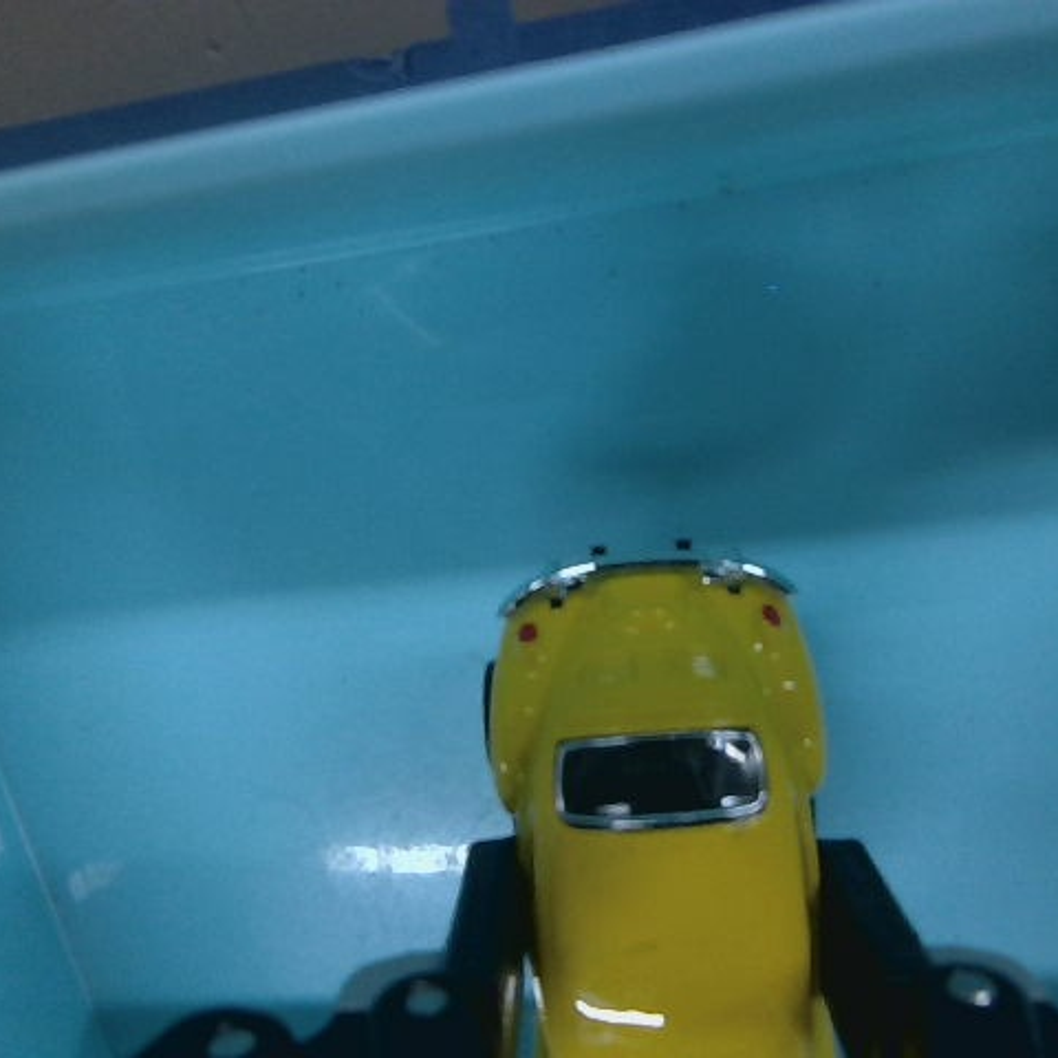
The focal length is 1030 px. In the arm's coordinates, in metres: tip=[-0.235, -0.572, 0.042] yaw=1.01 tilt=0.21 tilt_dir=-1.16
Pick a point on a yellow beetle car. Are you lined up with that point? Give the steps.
Yellow beetle car: at (653, 699)
Where the gripper would land: (666, 898)
Error right in the image ≈ -0.001 m
Error up in the image ≈ 0.039 m
Image right, in the arm's axes = (cos(yaw), sin(yaw)) = (cos(1.01), sin(1.01)) = (0.532, 0.847)
Image up, in the arm's axes = (-sin(yaw), cos(yaw)) = (-0.847, 0.532)
Move = error right · image right + error up · image up = -0.001 · (0.532, 0.847) + 0.039 · (-0.847, 0.532) = (-0.034, 0.020) m
Goal = tip + move = (-0.235, -0.572) + (-0.034, 0.020) = (-0.269, -0.552) m
Distance to move = √((-0.034)² + 0.020²) = 0.039 m
Lined up (within 0.02 m)? 0.039 ≥ 0.02, so no
